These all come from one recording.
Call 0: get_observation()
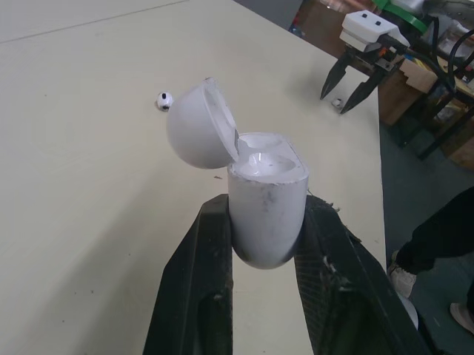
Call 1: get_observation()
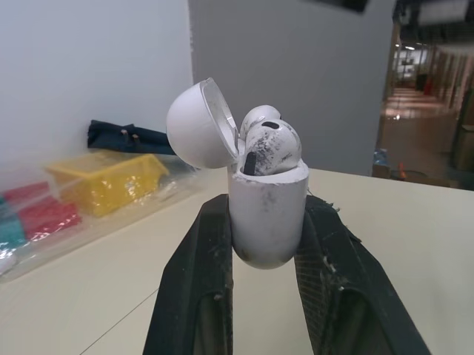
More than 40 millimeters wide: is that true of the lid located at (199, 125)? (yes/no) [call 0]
No.

